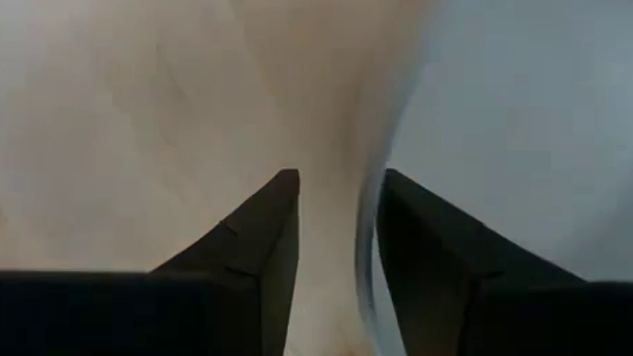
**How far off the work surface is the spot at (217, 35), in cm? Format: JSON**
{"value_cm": 0.0}

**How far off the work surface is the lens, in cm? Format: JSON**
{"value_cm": 13.9}

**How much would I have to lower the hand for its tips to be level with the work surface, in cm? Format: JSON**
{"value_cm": 4.4}

